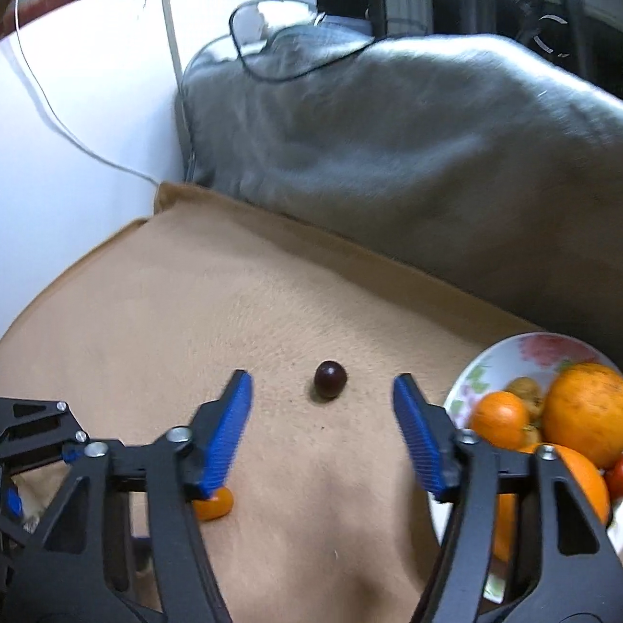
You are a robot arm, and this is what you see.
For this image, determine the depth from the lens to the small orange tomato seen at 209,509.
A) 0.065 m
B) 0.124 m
B
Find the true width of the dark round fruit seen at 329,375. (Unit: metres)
0.020 m
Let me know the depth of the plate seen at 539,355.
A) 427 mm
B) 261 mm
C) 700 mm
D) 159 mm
D
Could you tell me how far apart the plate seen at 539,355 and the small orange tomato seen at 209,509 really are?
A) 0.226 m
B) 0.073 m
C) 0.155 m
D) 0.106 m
A
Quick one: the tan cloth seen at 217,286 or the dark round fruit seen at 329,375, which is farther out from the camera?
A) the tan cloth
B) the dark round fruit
A
